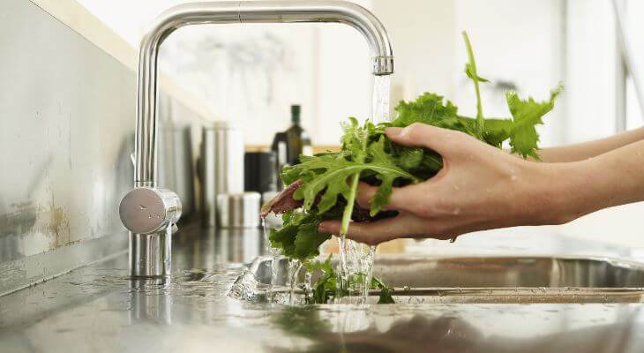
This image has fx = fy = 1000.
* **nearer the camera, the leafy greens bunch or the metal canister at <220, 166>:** the leafy greens bunch
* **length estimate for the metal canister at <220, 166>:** 19 cm
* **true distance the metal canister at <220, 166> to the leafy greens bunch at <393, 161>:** 117 cm
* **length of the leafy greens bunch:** 23 cm
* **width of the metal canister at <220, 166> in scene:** 8 cm
